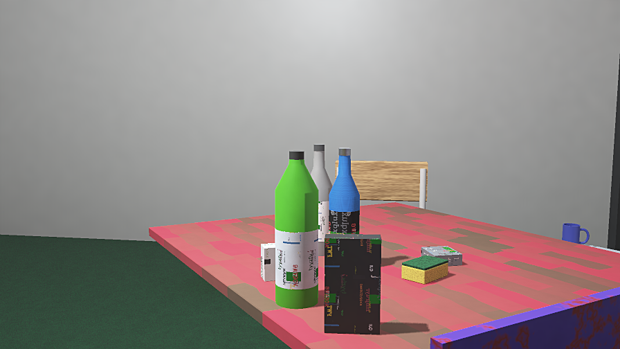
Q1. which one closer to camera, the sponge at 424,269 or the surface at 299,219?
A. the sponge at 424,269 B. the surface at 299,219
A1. B

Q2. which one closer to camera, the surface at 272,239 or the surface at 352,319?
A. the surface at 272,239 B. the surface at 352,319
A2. B

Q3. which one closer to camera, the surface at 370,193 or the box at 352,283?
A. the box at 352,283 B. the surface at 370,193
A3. A

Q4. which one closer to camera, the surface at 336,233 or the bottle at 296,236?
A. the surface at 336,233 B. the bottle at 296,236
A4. B

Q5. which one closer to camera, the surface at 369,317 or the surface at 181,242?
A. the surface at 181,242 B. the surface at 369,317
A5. B

